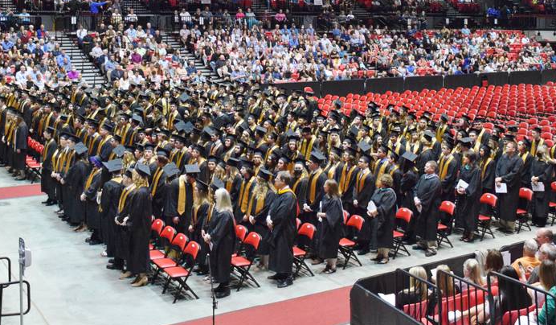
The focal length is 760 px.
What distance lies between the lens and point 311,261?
11.7 meters

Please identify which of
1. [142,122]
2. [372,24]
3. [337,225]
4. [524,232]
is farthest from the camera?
[372,24]

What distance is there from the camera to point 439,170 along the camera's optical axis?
43.5ft

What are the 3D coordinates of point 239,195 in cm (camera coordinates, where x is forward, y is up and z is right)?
(1178, -50, -60)

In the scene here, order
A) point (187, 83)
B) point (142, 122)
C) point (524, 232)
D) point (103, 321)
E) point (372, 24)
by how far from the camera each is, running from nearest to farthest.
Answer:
point (103, 321)
point (524, 232)
point (142, 122)
point (187, 83)
point (372, 24)

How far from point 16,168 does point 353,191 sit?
8.65m

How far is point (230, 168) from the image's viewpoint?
1207cm

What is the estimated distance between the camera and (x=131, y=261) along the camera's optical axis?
10.5 meters

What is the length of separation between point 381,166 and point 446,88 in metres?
18.8

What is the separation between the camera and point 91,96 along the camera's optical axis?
19.6 m

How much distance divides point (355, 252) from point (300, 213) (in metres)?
1.07

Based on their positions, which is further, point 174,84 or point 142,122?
point 174,84

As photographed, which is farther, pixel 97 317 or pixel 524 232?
pixel 524 232

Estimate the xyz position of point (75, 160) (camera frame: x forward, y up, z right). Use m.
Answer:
(13.39, 0.04, -3.55)

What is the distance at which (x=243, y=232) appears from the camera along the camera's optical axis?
10819 mm

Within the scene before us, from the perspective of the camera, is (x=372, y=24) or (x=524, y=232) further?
(x=372, y=24)

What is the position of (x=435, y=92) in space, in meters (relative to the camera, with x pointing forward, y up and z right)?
(28.55, 2.62, 5.89)

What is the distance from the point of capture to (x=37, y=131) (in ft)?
60.6

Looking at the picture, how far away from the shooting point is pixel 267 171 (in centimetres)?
1117

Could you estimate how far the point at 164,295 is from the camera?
1014 centimetres

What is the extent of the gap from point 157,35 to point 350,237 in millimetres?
19795

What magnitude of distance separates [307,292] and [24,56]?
18482mm

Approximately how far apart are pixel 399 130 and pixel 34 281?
931cm
